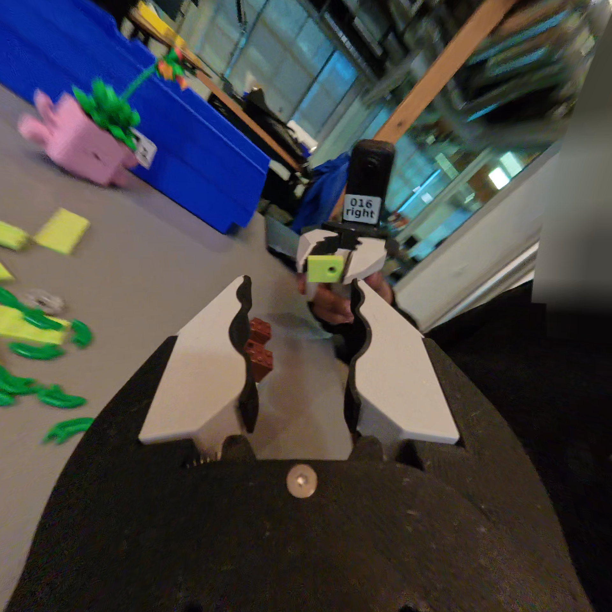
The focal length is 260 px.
(1) Find the distance between the spot at (x=432, y=239) and the camera. In mm, please.
Solution: about 4407mm
(2) how far away is the spot at (x=156, y=307) from the camera in this shot
In mm, please.
Solution: about 194mm
(3) Between the spot at (x=286, y=208) and the spot at (x=124, y=274), which is nearer the lens?
Solution: the spot at (x=124, y=274)
(4) Depth to the spot at (x=507, y=103), please. In mm, please.
Solution: about 3175mm
(5) Tell me if the spot at (x=131, y=407) is beyond 33mm from the camera.
Solution: yes
